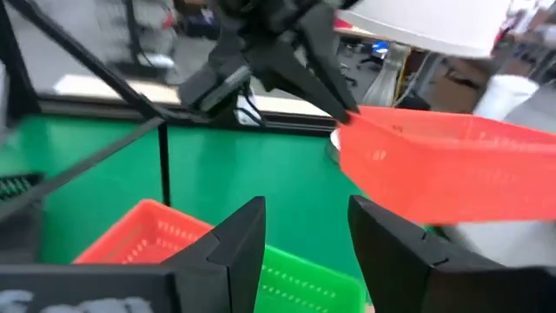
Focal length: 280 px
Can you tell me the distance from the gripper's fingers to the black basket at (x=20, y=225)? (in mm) 398 millimetres.
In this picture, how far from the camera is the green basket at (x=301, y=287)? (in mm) 262 millimetres.
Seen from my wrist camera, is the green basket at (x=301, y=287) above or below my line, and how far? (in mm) Down 148 millimetres.
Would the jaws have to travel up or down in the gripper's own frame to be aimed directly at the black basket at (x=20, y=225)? Down.
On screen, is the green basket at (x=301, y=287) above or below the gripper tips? Below.
